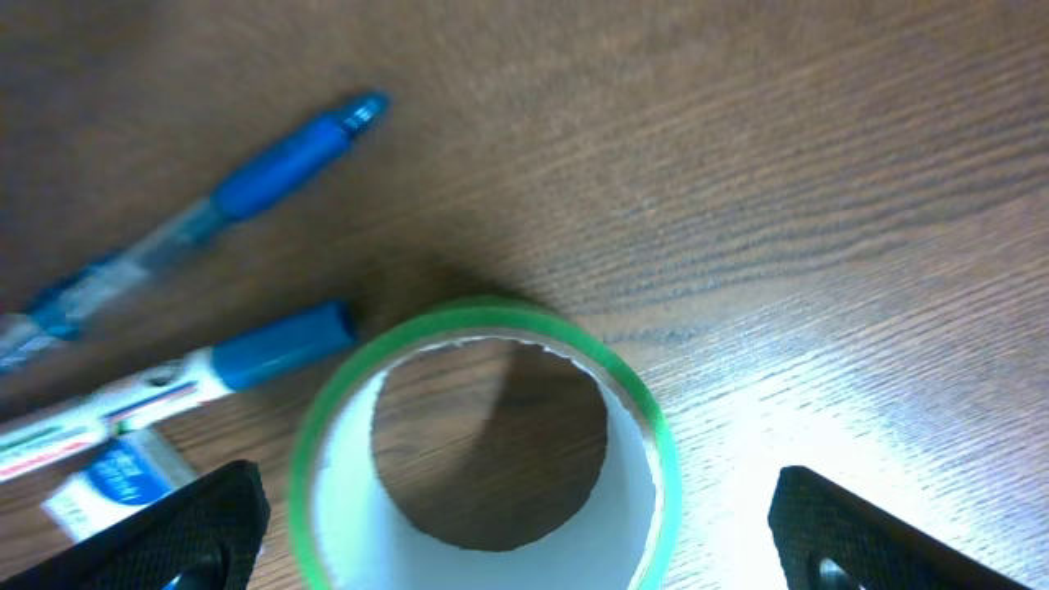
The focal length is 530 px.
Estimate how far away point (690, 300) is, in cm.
17.0
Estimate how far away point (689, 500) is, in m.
0.17
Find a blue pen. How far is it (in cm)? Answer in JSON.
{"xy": [45, 326], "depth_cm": 15.3}
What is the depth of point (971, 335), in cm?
17.5
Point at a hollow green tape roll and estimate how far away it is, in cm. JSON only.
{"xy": [363, 549], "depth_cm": 13.5}
